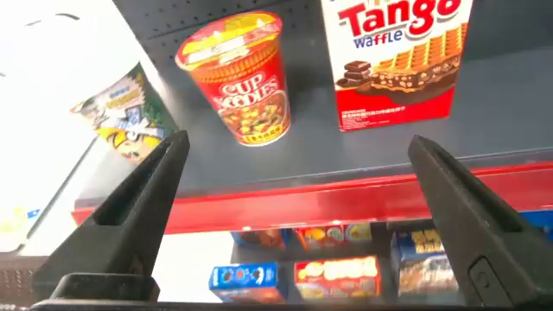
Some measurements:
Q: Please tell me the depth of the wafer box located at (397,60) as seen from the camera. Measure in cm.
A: 21.5 centimeters.
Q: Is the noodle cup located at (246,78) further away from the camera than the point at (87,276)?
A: Yep.
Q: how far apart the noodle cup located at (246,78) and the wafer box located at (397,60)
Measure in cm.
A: 11.9 centimeters.
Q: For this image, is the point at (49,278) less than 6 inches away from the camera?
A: Yep.
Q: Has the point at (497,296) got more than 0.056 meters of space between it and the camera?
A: Yep.
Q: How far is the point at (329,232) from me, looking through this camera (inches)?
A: 24.4 inches.
